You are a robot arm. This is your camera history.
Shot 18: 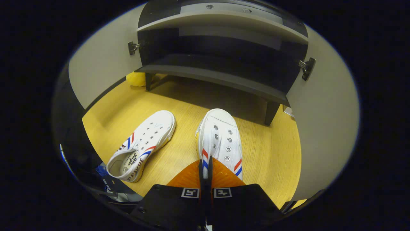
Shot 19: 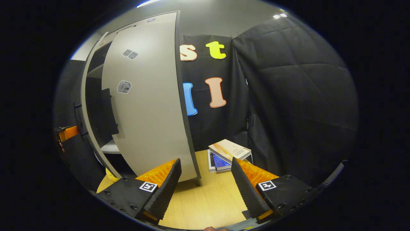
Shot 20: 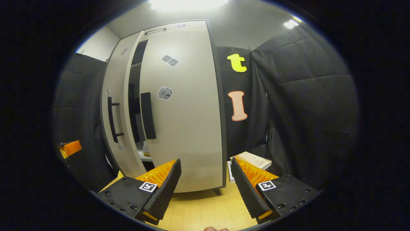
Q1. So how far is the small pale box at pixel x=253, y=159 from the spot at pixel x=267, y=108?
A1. 58.8 centimetres

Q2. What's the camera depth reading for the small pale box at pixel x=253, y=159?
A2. 60.1 centimetres

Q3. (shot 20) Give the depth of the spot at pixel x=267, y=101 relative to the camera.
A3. 86.9 centimetres

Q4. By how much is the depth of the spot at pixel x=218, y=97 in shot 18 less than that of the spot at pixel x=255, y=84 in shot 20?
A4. 58.9 centimetres

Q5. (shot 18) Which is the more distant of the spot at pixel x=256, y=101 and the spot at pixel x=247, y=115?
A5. The spot at pixel x=256, y=101

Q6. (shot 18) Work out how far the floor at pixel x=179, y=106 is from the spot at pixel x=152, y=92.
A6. 14.2 centimetres

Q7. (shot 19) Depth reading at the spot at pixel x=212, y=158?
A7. 67.1 centimetres

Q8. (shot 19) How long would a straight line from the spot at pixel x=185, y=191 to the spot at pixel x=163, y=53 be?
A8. 71.1 centimetres

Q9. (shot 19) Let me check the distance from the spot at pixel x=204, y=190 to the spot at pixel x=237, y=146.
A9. 39.8 centimetres

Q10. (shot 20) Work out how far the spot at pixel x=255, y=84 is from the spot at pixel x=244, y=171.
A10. 105.7 centimetres

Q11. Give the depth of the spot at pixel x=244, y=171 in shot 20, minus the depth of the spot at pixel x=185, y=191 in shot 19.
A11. -32.0 centimetres

